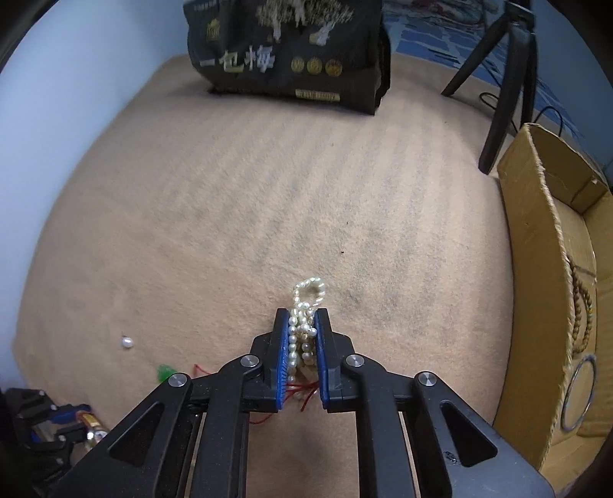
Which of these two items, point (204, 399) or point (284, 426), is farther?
point (284, 426)

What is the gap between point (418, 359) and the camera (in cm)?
11.4

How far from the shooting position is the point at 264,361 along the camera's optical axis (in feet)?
0.264

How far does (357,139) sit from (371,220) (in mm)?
82

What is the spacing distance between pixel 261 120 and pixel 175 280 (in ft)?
0.559

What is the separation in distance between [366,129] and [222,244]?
15.7 cm

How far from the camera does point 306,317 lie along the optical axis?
0.411 feet

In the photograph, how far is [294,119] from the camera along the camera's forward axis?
200 millimetres

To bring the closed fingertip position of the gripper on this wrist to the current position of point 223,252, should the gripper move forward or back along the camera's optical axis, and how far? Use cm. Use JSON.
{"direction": "forward", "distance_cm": 2.7}

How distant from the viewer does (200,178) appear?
187mm

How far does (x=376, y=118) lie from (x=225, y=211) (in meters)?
0.162

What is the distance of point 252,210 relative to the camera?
0.543 feet

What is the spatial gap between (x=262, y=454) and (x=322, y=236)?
0.146 metres

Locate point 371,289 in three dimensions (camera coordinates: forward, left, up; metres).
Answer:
(0.133, -0.041, -0.020)

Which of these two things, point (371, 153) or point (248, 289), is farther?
point (371, 153)

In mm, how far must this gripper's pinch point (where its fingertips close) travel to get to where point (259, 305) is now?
29

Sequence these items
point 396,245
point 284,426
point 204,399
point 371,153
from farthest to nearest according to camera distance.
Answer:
1. point 371,153
2. point 396,245
3. point 284,426
4. point 204,399

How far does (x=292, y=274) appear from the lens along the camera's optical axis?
0.144m

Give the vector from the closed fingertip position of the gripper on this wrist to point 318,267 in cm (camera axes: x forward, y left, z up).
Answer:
(1.3, -0.9, 2.8)

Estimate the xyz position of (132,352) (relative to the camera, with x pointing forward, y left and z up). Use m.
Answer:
(0.138, 0.132, -0.076)

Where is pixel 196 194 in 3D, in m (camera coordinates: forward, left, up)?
(0.180, 0.088, 0.051)

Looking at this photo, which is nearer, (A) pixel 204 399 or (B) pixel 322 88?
(A) pixel 204 399

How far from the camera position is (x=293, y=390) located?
0.117 meters

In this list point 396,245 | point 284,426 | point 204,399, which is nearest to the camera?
point 204,399

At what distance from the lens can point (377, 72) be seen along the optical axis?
0.151m

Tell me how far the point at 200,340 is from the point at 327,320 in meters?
0.086

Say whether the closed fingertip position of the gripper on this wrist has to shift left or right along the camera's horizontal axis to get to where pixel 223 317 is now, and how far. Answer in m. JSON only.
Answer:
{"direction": "left", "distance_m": 0.050}
